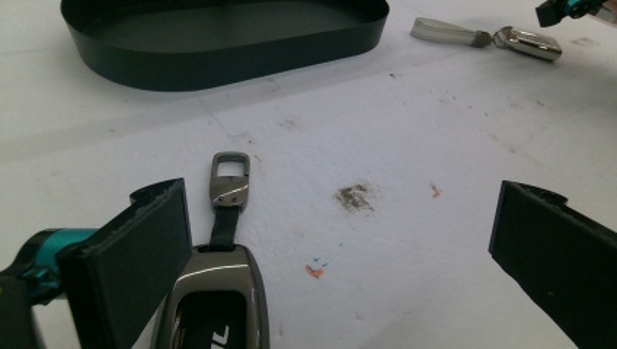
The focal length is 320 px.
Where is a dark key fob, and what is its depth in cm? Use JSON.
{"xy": [219, 306], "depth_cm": 12.5}
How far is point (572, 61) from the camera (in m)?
0.394
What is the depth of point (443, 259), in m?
0.170
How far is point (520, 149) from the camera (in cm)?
24.9
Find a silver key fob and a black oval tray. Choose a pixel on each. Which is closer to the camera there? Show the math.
Silver key fob: pixel (534, 42), depth: about 37.0 cm
Black oval tray: pixel (219, 51), depth: about 22.4 cm
Comparison: 22.4 < 37.0
Closer: black oval tray
